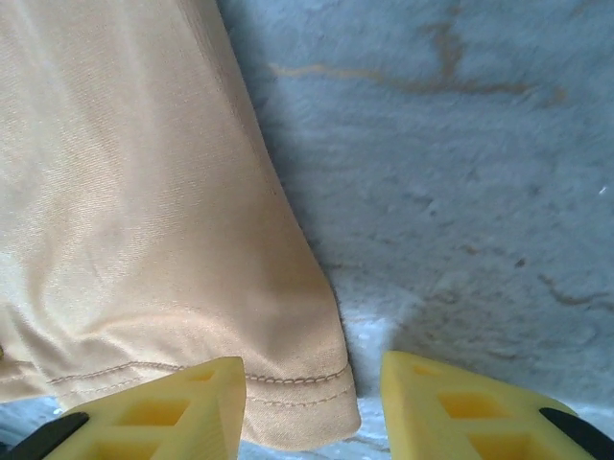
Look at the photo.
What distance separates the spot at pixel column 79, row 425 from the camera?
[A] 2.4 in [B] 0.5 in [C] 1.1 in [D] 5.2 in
A
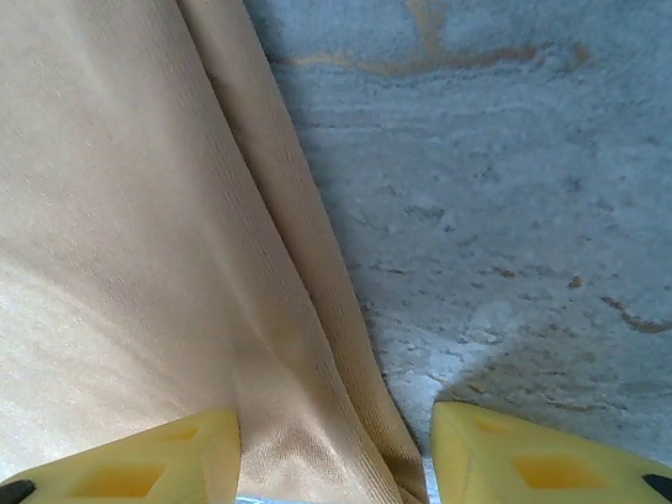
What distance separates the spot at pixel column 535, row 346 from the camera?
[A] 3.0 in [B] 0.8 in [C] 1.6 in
A
